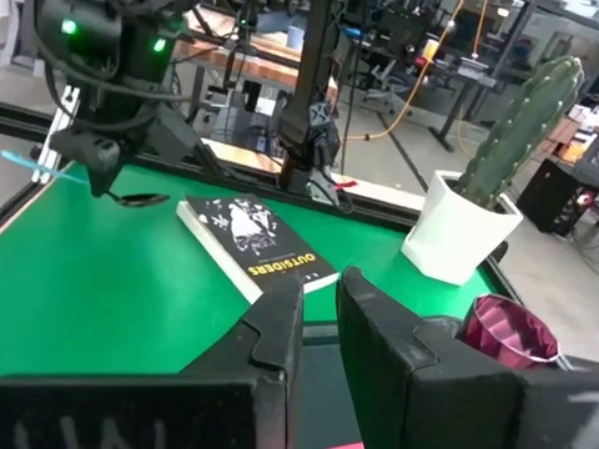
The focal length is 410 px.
black book (x, y): 256,245
the spoon depth value: 23 inches
camera depth of the surface at 577,172: 127 inches
